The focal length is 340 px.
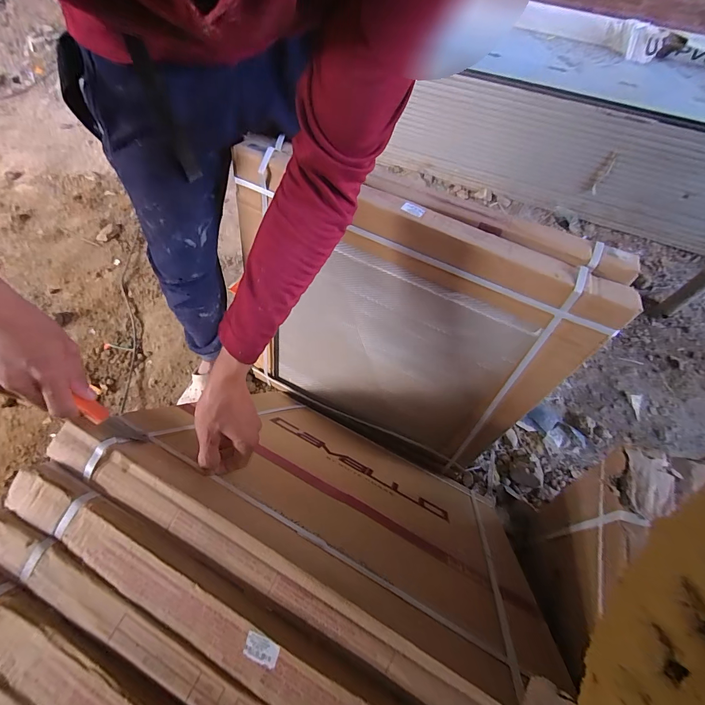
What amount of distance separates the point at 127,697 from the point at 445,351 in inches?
22.07

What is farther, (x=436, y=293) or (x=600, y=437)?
(x=600, y=437)

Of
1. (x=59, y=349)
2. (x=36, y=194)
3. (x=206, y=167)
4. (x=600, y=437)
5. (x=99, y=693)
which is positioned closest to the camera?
(x=99, y=693)

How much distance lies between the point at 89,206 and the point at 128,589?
1537mm

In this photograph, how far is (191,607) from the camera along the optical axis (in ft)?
1.04

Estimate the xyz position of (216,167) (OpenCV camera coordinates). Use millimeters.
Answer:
(-224, -304, 565)

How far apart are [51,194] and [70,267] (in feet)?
1.45

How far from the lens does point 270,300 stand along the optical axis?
365mm

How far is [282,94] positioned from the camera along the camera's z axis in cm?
48.5

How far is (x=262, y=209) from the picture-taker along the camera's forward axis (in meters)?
0.57

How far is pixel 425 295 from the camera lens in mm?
547

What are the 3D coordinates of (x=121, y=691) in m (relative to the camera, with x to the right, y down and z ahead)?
(-0.195, 0.286, 0.291)

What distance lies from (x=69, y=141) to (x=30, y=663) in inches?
77.66

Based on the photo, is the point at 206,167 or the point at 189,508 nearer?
the point at 189,508

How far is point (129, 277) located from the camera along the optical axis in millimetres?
1190

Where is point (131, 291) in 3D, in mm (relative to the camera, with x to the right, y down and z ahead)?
(-752, -207, 1171)

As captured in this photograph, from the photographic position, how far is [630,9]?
1.05 metres

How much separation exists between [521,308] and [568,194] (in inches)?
39.37

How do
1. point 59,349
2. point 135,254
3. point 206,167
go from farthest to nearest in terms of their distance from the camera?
1. point 135,254
2. point 206,167
3. point 59,349

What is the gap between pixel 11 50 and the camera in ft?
5.74

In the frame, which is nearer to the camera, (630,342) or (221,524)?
(221,524)

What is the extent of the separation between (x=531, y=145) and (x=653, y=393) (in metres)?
0.88

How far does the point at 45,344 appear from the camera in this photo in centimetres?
34.6
